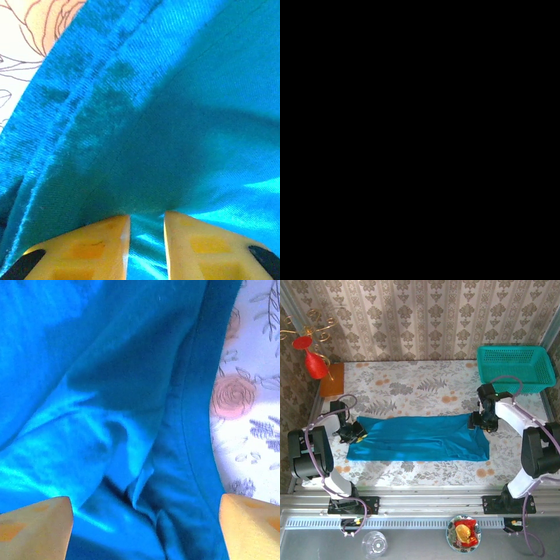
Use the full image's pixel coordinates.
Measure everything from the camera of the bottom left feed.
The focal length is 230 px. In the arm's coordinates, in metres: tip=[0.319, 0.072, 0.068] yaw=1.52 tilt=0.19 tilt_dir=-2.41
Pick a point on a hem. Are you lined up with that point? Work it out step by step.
Hem: pixel (194, 415)
Where the gripper would land: (154, 461)
Offset right in the picture ≈ 0.023 m
Offset up in the picture ≈ 0.024 m
Picture right, in the arm's axes = (cos(yaw), sin(yaw)) = (cos(1.52), sin(1.52)) = (0.051, 0.999)
Picture up, in the arm's axes = (-sin(yaw), cos(yaw)) = (-0.999, 0.051)
Move = offset right * picture right + offset up * picture up = 0.023 * (0.051, 0.999) + 0.024 * (-0.999, 0.051) = (-0.023, 0.024) m
New position = tip + move = (0.319, 0.072) + (-0.023, 0.024) = (0.296, 0.096) m
Length of the move = sqrt((-0.023)^2 + 0.024^2) = 0.033 m
Lined up (within 0.02 m)? 0.033 >= 0.02, so no
